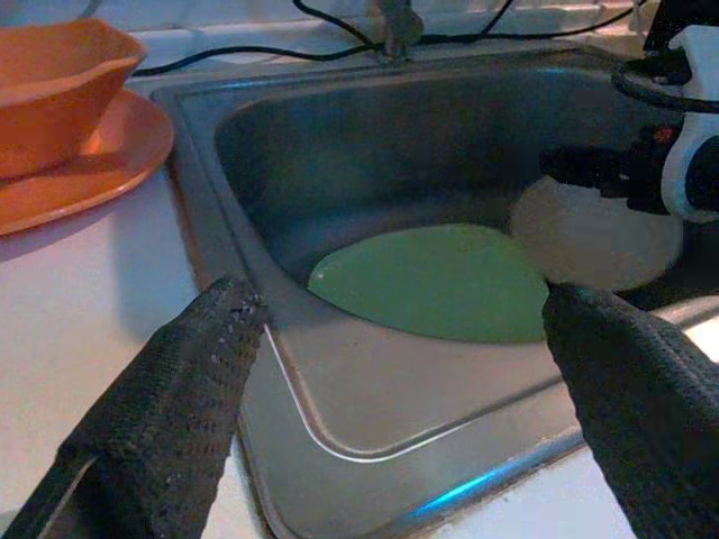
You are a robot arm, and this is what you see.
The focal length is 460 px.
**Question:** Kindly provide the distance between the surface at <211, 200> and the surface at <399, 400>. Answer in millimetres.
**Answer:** approx 169 mm

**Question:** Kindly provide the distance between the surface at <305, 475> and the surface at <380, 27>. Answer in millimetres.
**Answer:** approx 493 mm

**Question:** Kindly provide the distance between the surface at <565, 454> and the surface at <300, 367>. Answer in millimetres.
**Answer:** approx 94 mm

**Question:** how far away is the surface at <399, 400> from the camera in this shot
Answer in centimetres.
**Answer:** It's 15.9 cm away.

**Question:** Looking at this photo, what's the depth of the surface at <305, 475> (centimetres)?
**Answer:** It's roughly 13.6 cm from the lens.

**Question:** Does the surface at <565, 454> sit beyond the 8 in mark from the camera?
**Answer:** no

